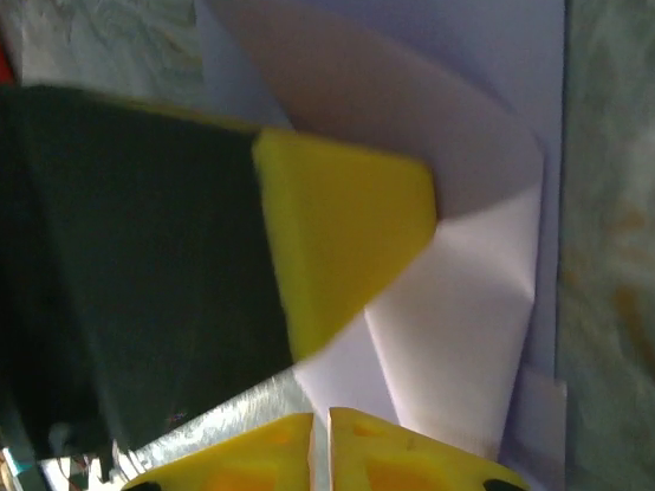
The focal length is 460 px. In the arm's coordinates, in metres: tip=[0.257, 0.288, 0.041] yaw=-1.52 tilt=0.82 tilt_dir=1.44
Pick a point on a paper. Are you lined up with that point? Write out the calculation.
Paper: pixel (451, 322)
Spot straight below the gripper: (400, 380)
Gap right in the picture ≈ 0.012 m
Gap up in the picture ≈ 0.019 m
Picture right, in the arm's axes = (cos(yaw), sin(yaw)) = (cos(-1.52), sin(-1.52)) = (0.051, -0.999)
Picture up, in the arm's axes = (-sin(yaw), cos(yaw)) = (0.999, 0.051)
Move = gap right × picture right + gap up × picture up = 0.012 × (0.051, -0.999) + 0.019 × (0.999, 0.051) = (0.020, -0.011) m
Target = tip + move = (0.257, 0.288) + (0.020, -0.011) = (0.277, 0.277) m
Length of the move = √(0.020² + (-0.011)²) = 0.023 m
Lined up (within 0.02 m)? 0.023 ≥ 0.02, so no
